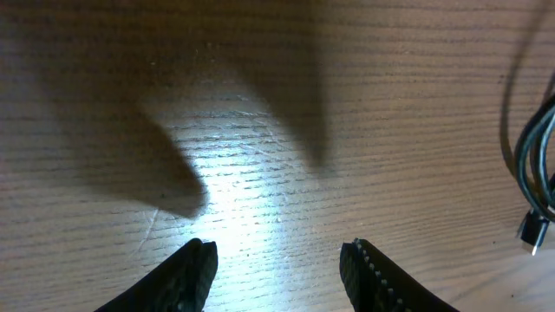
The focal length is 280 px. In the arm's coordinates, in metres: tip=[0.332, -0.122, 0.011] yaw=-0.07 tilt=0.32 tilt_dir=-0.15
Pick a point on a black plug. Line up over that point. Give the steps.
Black plug: pixel (534, 225)
Where the gripper would land: (259, 215)
Gap right in the picture ~ 0.181 m
Gap up in the picture ~ -0.048 m
Picture right, in the arm's axes = (cos(yaw), sin(yaw)) = (cos(-0.07), sin(-0.07)) = (0.998, -0.070)
Picture up, in the arm's axes = (-sin(yaw), cos(yaw)) = (0.070, 0.998)
Move = gap right * picture right + gap up * picture up = 0.181 * (0.998, -0.070) + (-0.048) * (0.070, 0.998) = (0.177, -0.061) m
New position = tip + move = (0.332, -0.122) + (0.177, -0.061) = (0.509, -0.183) m
Length of the move = sqrt(0.177**2 + (-0.061)**2) = 0.187 m
Lined up before moving (within 0.02 m)? 0.187 >= 0.02, so no
